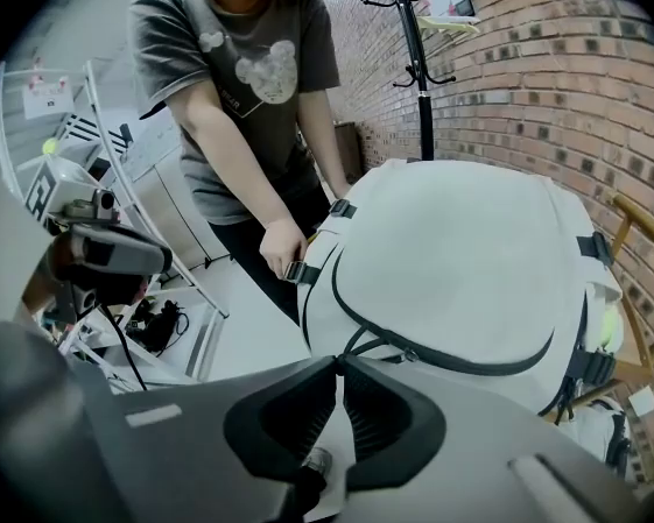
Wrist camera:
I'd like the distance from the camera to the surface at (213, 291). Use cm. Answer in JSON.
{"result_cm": 157.0}

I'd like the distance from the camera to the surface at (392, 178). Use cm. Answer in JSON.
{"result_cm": 26.3}

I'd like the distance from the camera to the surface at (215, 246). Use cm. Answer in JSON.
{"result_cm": 201.2}

